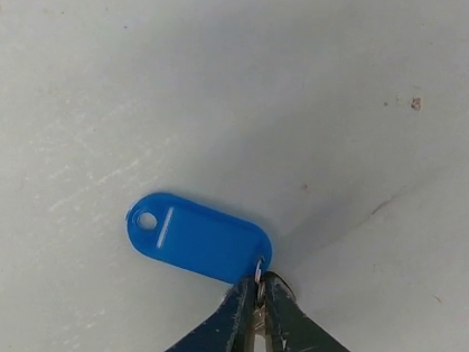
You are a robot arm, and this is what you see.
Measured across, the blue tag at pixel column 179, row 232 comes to 2.2 centimeters.
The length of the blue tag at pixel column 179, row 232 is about 5.0 centimeters.
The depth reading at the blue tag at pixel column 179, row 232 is 14.4 centimeters.
